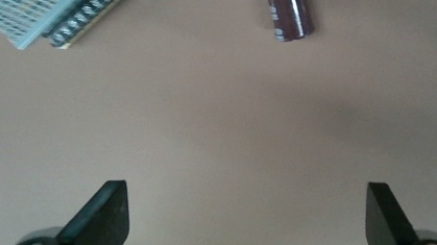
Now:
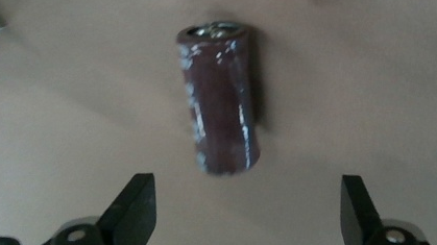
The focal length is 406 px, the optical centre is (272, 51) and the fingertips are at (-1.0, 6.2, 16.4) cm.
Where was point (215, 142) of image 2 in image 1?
[285, 19]
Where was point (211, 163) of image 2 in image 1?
[284, 33]
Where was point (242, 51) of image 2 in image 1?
out of view
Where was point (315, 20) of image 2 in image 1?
out of view
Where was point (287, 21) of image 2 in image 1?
out of view
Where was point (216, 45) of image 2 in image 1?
out of view
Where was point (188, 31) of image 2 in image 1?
out of view
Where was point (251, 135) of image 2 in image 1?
[307, 13]
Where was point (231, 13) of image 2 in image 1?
out of view
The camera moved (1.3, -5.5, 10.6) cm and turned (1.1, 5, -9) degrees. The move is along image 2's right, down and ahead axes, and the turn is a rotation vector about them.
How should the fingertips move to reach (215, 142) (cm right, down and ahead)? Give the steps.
Match in image 1: (285, 19)
Lens distortion: small
Corrected for the turn = (285, 19) rotated by (-1.1, -5, 9) degrees = (254, 26)
Shift in y = 26 - 142 = -116 px
Pixels from centre = 26 - 51 = -25 px
Depth = (focal length * move down - pixels from centre * move ahead) / shift = (406 * (-5.5) - (-25) * 10.6) / (-116) = (-2233 - (-265)) / (-116) = -1968 / (-116) = 17.0 cm
Right of the camera = (x - centre x) * depth / focal length = (215 - 272) * 17.0 / 406 = -2.4 cm
Down from the camera = (y - centre y) * depth / focal length = (142 - 51) * 17.0 / 406 = 3.8 cm
From the fingertips = (right, down, depth) - fingertips = (-2.4, 3.8, 17.0) - (-1.0, 6.2, 16.4) = (-1.4, -2.4, 0.6) cm
Between the fingers? no
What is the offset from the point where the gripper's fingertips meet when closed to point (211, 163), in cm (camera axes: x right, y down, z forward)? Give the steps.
Match in image 1: (284, 33)
Lens distortion: small
Corrected for the turn = (284, 33) rotated by (-1.1, -5, 9) degrees = (251, 40)
Shift in y = 40 - 163 = -123 px
Pixels from centre = 40 - 51 = -11 px
Depth = (focal length * move down - pixels from centre * move ahead) / shift = (406 * (-5.5) - (-11) * 10.6) / (-123) = (-2233 - (-116.6)) / (-123) = -2116.4 / (-123) = 17.2 cm
Right of the camera = (x - centre x) * depth / focal length = (211 - 272) * 17.2 / 406 = -2.6 cm
Down from the camera = (y - centre y) * depth / focal length = (163 - 51) * 17.2 / 406 = 4.7 cm
From the fingertips = (right, down, depth) - fingertips = (-2.6, 4.7, 17.2) - (-1.0, 6.2, 16.4) = (-1.6, -1.5, 0.8) cm
Between the fingers? maybe
